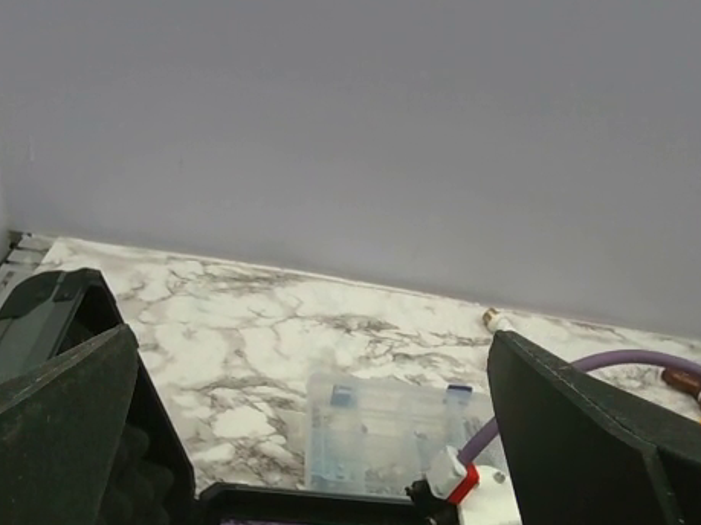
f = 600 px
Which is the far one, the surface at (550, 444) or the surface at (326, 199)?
surface at (326, 199)
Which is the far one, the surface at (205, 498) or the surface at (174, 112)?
surface at (174, 112)
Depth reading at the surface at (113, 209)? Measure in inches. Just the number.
29.0
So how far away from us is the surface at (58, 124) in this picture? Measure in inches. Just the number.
26.4
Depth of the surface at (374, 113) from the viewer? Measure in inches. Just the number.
26.4
